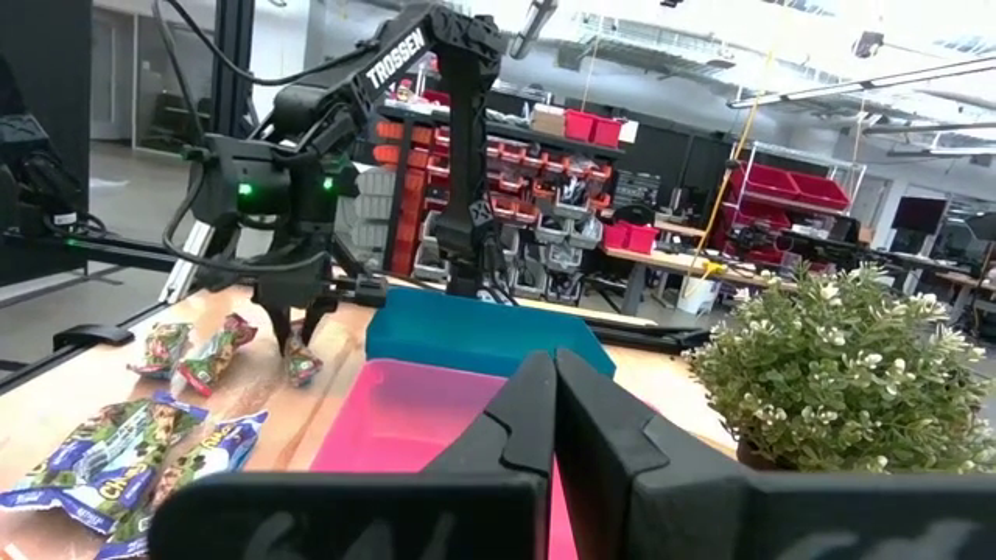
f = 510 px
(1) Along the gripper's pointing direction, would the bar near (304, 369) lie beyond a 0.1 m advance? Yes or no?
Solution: Yes
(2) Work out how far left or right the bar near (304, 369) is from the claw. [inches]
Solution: Left 8.1 in
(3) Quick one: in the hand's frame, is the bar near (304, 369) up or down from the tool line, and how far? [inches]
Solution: Down 7.8 in
